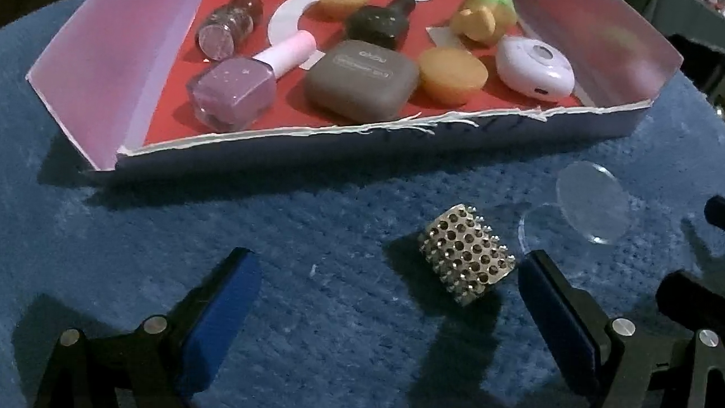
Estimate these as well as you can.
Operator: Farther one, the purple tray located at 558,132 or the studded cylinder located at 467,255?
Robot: the purple tray
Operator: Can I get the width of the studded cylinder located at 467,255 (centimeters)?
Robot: about 2.4 cm
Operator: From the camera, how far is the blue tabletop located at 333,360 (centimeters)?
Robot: about 9.7 cm
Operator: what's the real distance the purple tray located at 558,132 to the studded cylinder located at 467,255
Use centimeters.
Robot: about 8.7 cm
